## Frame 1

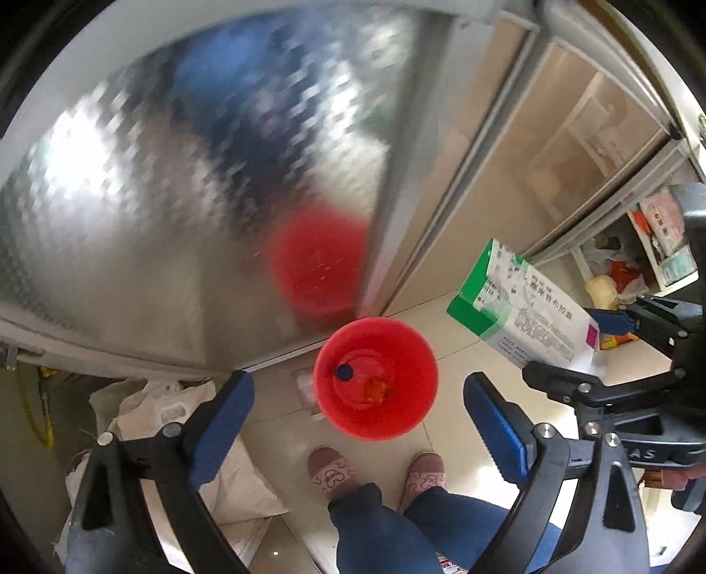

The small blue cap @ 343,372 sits 568 millimetres from the camera.
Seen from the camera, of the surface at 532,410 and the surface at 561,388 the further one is the surface at 532,410.
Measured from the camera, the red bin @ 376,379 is 596 millimetres away.
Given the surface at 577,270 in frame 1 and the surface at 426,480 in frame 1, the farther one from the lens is the surface at 577,270 in frame 1.
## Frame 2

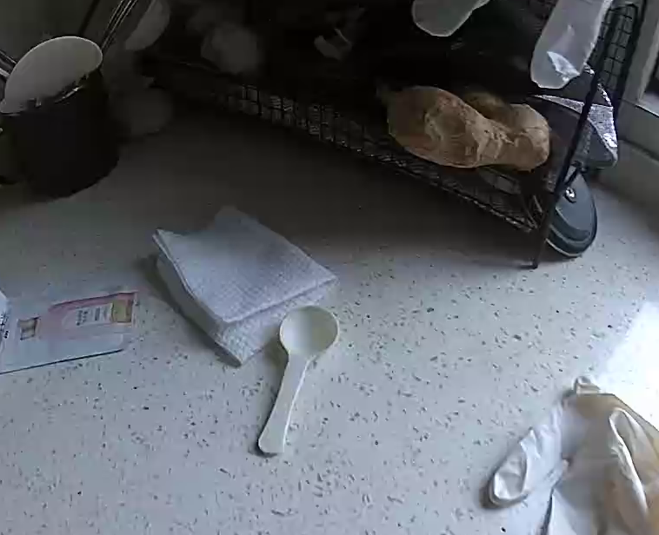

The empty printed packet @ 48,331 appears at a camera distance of 296 millimetres.
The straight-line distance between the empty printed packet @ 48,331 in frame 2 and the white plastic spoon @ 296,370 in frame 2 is 164 millimetres.
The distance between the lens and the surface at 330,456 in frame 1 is 539 millimetres.
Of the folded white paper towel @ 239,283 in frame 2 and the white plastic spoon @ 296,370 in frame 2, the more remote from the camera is the folded white paper towel.
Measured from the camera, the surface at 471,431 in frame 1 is 590 millimetres away.
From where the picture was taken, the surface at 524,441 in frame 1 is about 60 millimetres away.
